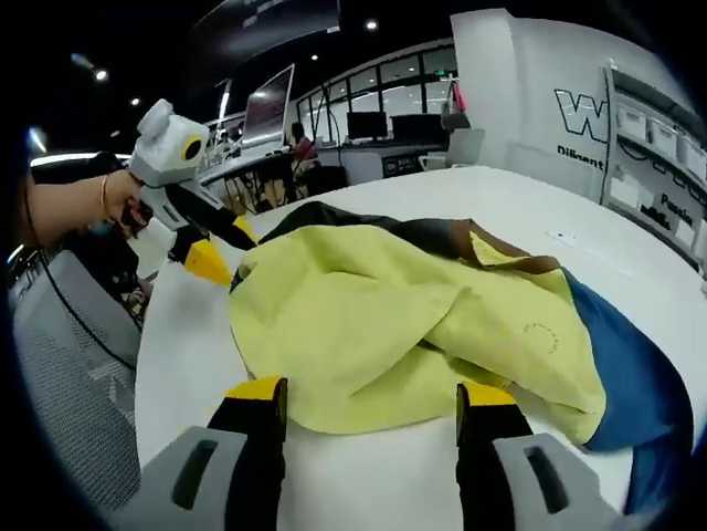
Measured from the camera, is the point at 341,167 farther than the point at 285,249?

yep

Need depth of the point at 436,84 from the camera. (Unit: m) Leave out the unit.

2.481

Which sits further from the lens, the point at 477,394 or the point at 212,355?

point at 212,355

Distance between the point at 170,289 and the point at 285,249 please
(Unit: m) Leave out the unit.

0.213

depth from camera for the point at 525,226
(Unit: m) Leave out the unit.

0.322

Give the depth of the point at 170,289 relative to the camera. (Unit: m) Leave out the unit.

0.251

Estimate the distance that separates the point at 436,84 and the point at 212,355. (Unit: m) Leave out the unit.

3.919

